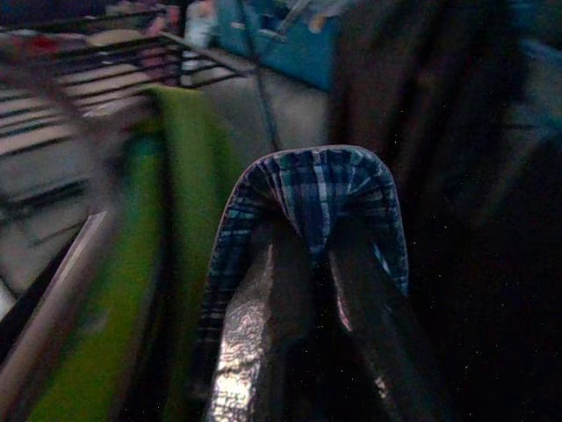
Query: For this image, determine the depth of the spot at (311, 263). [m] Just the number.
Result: 0.074
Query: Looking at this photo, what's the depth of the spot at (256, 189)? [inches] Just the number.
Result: 3.3
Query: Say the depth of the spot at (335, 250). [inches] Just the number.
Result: 2.9
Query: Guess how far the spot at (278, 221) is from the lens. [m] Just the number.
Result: 0.082
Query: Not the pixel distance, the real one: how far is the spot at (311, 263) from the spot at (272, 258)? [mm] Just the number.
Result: 9
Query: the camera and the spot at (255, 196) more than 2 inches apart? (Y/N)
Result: Y
